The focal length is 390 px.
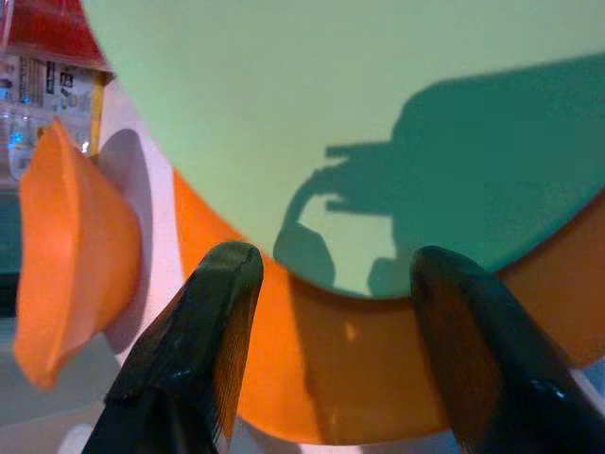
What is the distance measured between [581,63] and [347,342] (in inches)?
3.77

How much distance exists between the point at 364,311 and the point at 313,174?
0.051 metres

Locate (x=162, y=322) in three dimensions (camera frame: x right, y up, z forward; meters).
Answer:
(-0.026, -0.017, 0.069)

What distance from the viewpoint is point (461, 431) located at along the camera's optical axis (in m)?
0.076

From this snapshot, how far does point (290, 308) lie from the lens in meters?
0.139

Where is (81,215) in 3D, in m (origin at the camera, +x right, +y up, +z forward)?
(-0.131, 0.008, 0.225)

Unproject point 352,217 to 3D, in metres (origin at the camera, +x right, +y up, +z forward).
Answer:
(0.016, 0.004, 0.129)

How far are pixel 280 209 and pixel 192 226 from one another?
0.190 ft

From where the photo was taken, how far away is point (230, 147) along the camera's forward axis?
6.37 inches

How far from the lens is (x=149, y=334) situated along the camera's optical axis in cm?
6.7

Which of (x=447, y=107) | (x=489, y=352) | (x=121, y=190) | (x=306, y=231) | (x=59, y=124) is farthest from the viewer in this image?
(x=121, y=190)

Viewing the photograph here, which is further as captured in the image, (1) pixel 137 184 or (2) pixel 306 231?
(1) pixel 137 184

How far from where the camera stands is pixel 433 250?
9.9cm

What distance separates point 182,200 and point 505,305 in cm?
15.5

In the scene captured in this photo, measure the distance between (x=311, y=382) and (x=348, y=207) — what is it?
0.061 m

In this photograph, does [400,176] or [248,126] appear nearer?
[400,176]

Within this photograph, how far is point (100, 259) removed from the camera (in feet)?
0.808

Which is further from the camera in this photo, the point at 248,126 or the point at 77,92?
the point at 77,92

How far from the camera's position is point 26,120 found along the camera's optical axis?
1.116 ft

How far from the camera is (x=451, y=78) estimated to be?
0.349 feet

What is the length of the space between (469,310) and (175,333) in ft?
0.176

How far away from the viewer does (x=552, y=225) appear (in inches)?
3.48

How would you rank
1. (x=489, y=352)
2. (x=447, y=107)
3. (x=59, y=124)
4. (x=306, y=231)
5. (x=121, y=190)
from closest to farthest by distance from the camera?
(x=489, y=352)
(x=447, y=107)
(x=306, y=231)
(x=59, y=124)
(x=121, y=190)
